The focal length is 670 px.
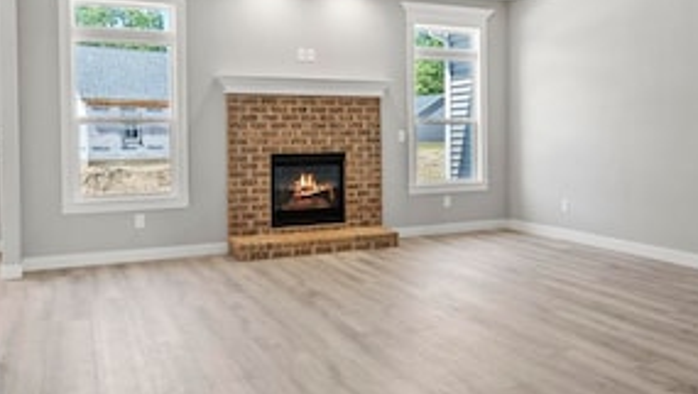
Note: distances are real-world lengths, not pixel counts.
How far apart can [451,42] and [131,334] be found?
15.8 feet

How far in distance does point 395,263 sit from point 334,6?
2768mm

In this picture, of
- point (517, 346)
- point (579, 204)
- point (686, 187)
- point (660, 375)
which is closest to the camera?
point (660, 375)

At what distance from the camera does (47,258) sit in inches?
243

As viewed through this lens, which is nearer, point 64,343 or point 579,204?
point 64,343

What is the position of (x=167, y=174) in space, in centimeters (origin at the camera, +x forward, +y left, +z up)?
(652, 159, 23)

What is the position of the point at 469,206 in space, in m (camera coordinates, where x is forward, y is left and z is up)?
(7.56, -1.41, -0.10)

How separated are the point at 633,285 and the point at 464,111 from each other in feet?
11.0

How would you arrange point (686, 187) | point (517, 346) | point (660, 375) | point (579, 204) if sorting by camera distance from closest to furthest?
1. point (660, 375)
2. point (517, 346)
3. point (686, 187)
4. point (579, 204)

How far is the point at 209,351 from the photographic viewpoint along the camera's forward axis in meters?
3.77

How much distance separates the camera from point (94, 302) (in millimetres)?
4971

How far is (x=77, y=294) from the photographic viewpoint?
5.21 meters

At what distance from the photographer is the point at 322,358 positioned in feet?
11.6

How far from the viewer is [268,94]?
21.9ft

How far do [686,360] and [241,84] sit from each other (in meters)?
4.66

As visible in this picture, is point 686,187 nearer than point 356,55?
Yes

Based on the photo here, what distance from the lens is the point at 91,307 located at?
4840 millimetres

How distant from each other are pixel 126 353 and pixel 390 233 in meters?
3.33

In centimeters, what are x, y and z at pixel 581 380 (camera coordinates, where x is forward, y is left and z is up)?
(302, -108, -83)

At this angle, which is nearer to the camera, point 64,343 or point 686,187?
point 64,343

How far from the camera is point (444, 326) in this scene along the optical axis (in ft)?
13.0

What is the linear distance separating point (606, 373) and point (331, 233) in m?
3.87

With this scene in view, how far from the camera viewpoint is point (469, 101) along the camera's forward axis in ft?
24.8
